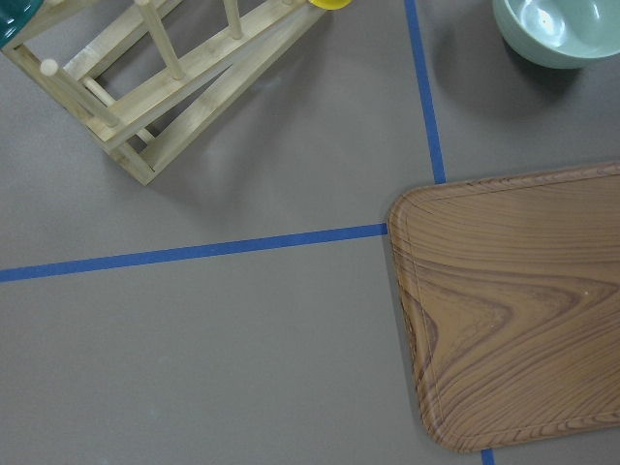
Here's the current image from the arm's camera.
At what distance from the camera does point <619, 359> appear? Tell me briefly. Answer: Looks like 36.4 cm.
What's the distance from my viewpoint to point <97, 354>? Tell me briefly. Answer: 36.3 cm, roughly.
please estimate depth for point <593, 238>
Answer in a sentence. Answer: I'd estimate 37.8 cm.
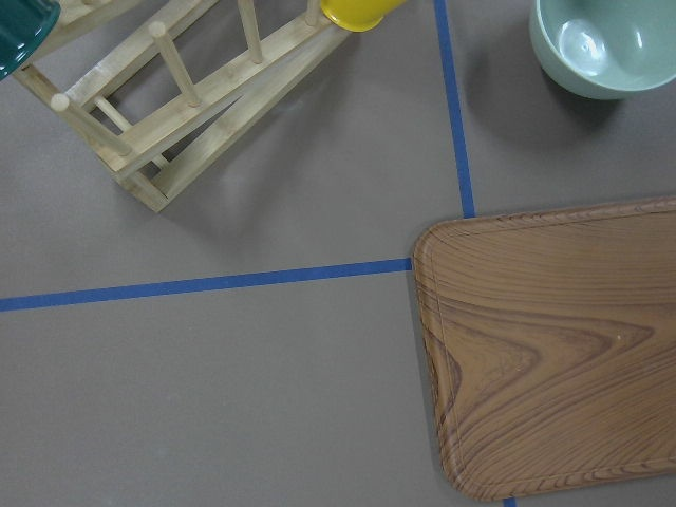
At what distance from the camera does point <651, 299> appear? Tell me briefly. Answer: Looks like 39.1 cm.
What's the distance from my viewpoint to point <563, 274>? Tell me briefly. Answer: 39.1 cm, roughly.
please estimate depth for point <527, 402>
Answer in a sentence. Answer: I'd estimate 37.6 cm.
